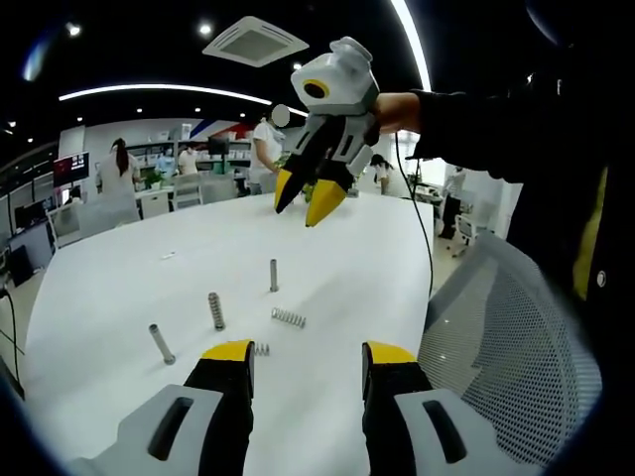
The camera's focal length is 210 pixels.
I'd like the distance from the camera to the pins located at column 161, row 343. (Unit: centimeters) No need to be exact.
17 cm
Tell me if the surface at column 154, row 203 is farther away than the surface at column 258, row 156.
yes
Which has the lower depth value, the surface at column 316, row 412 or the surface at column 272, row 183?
the surface at column 316, row 412
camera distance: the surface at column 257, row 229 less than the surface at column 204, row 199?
yes
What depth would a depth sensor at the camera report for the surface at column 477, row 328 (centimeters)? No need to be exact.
19 cm
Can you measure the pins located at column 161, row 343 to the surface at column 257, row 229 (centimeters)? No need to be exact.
55 cm
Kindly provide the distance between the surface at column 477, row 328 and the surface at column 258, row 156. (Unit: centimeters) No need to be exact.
172 cm
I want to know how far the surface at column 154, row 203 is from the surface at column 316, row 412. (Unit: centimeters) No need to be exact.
298 cm
